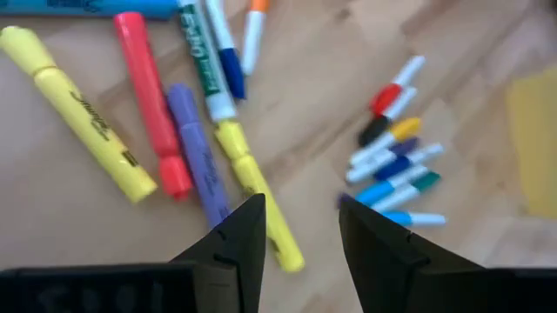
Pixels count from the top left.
Can you tell if the purple marker at [197, 153] is to the right of your hand?
A. Yes B. No
-> B
Direction check: does moving the purple marker at [197, 153] to the yellow marker at [20, 43] mean going left or right in the image?
A. right B. left
-> B
Which side of the image would the teal marker at [219, 100] move toward on its way to the red marker at [128, 21], the left or the right?
A. right B. left
-> B
If the yellow marker at [20, 43] is your reference, is the purple marker at [197, 153] up or down in this image?
A. down B. up
-> A
As the frame is displayed, does the red marker at [128, 21] sit down or up from the teal marker at [219, 100]?
A. down B. up
-> B
